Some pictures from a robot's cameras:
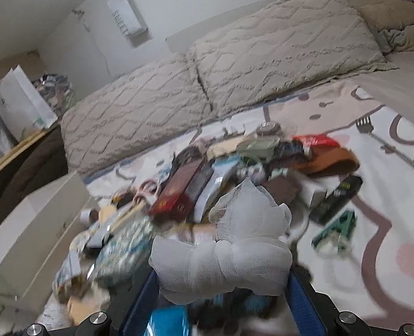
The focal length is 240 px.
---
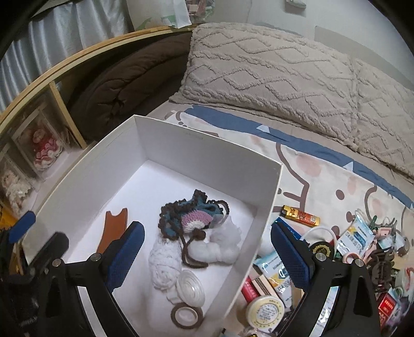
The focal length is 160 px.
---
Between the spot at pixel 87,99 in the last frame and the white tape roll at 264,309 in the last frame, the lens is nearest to the white tape roll at 264,309 in the last frame.
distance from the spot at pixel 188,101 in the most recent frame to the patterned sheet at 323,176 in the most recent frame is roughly 49 cm
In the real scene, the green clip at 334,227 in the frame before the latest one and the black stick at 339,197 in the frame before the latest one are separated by 4 cm, point to point.
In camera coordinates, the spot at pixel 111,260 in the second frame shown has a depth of 6 cm.
